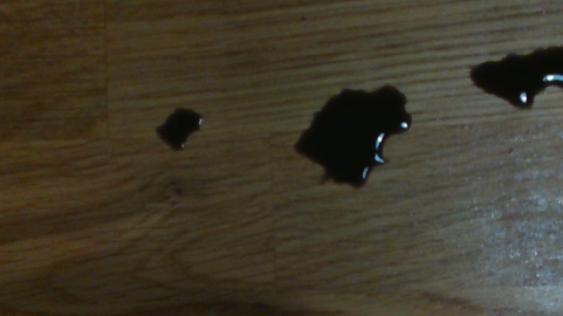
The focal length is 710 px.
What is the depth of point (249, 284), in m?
0.224
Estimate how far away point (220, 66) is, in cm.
22.7
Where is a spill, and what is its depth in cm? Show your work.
Location: (344, 138)
Edge pixels: (323, 167), (395, 88)
Span in the image = √((395 − 323)² + (167 − 88)²) = 107 px
Actual span ≈ 3.4 cm
Distance from the camera = focal length × actual span ÷ span in the image = 710 × 3.4 ÷ 107 = 22.6 cm
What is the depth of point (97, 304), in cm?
22.4
